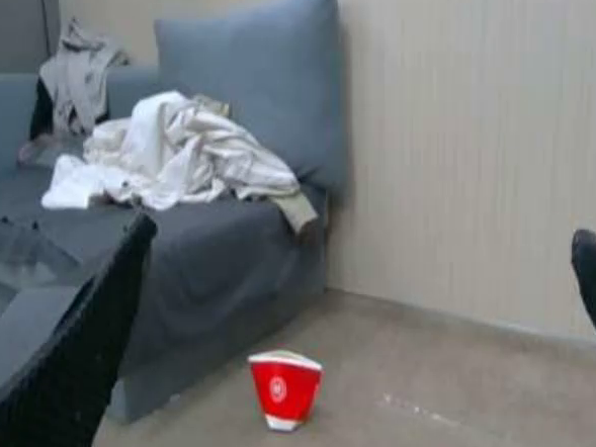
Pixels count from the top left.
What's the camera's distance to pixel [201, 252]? 108.5cm
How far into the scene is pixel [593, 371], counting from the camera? 107.5cm
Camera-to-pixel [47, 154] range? 192.1cm
